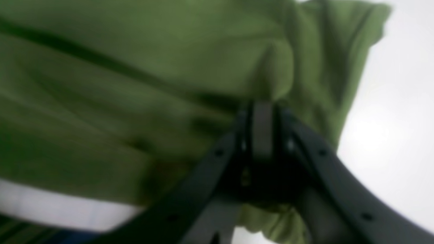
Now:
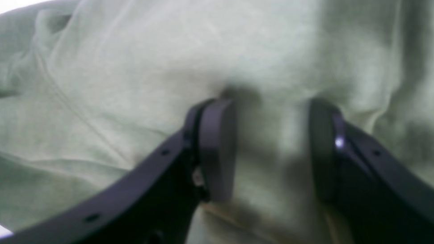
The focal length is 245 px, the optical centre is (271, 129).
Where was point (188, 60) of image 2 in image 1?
out of view
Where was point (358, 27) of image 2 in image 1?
out of view
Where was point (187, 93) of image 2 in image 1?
out of view
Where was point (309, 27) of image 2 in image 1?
out of view
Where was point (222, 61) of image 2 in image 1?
out of view
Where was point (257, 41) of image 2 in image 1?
out of view
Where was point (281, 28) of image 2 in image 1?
out of view
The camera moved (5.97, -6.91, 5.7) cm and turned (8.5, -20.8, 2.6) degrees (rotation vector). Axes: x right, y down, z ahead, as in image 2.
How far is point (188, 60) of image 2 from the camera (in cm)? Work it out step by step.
Match in image 1: out of view, so can't triangulate
Depth ~ 11.4 cm
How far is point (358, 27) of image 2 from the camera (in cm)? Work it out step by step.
Match in image 1: out of view, so can't triangulate
Depth ~ 10.6 cm
